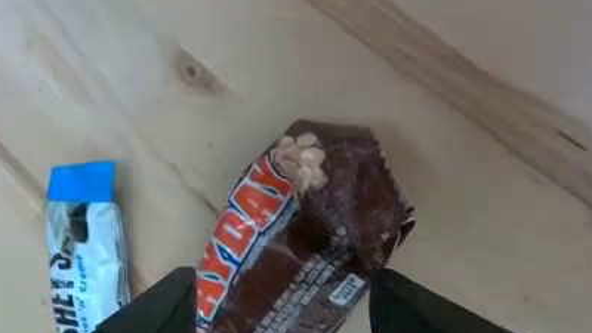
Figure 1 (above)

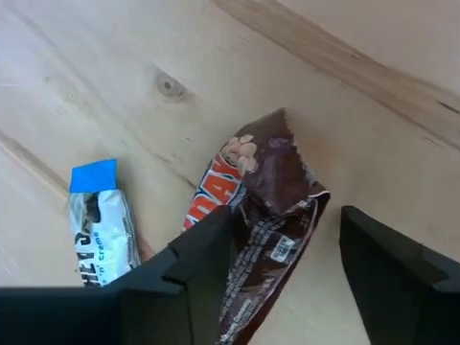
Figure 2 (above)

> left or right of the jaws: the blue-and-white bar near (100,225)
left
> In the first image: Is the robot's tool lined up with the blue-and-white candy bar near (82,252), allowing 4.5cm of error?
no
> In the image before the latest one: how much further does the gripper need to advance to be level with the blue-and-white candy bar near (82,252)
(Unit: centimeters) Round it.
around 4cm
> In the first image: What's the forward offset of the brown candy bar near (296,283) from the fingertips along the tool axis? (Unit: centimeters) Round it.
around 1cm
